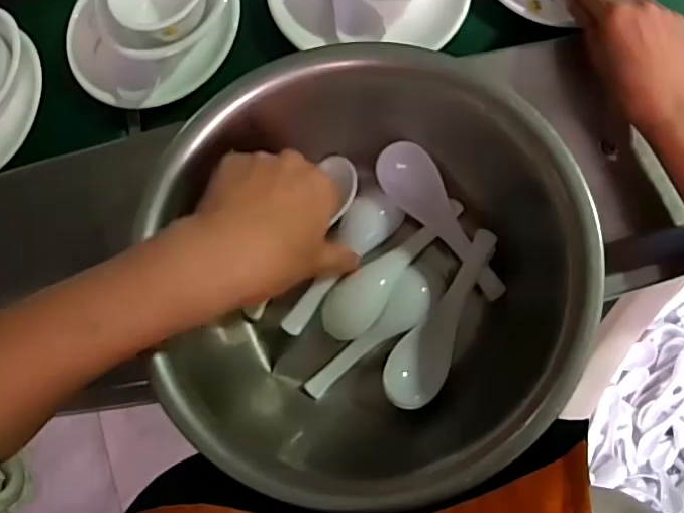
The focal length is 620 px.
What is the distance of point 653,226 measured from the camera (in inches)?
18.18

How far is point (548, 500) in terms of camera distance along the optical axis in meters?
0.249

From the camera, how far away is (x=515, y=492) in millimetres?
266

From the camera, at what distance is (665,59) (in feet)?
1.164

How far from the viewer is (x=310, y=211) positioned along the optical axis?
1.069 ft

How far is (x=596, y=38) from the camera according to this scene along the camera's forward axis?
0.382m

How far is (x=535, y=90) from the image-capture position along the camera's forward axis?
46.2 cm
